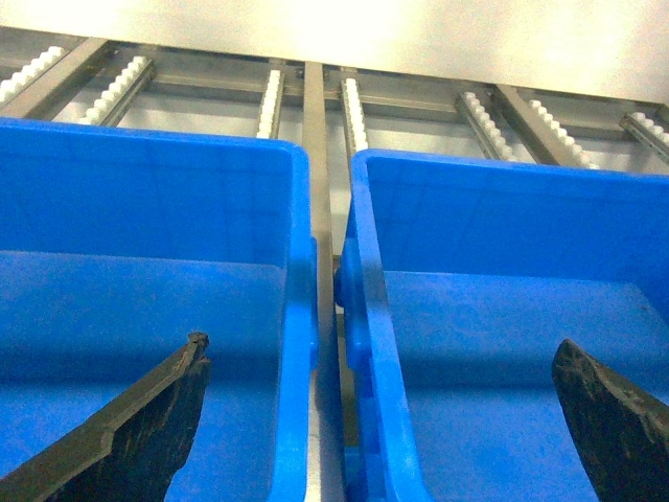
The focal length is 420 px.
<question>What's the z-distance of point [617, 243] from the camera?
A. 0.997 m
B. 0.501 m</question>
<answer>B</answer>
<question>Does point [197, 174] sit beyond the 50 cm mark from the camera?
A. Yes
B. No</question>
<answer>B</answer>
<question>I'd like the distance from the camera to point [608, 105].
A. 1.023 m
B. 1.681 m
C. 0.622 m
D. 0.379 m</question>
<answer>A</answer>
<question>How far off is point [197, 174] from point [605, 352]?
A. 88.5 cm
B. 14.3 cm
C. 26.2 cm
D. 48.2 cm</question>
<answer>D</answer>
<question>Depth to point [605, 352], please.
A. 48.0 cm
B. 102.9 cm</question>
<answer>A</answer>
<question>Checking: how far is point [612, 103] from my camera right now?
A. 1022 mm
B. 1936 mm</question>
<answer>A</answer>
